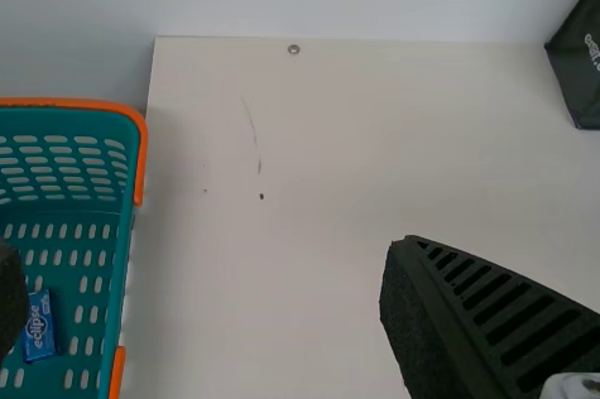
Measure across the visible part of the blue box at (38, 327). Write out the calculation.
Physical span ≈ 7.6 cm
Opposite edges: (36, 292), (40, 359)
Span in pixels = √((40 - 36)² + (359 - 292)²) = 67 px
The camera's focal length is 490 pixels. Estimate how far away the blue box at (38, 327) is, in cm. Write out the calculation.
Distance = focal length × physical span / span in pixels = 490 × 7.6 / 67 = 55.6 cm
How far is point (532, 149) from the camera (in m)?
0.541
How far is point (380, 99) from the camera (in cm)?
56.9
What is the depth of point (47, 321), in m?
0.559
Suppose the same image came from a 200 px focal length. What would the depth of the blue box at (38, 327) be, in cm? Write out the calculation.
Distance = focal length × physical span / span in pixels = 200 × 7.6 / 67 = 22.7 cm
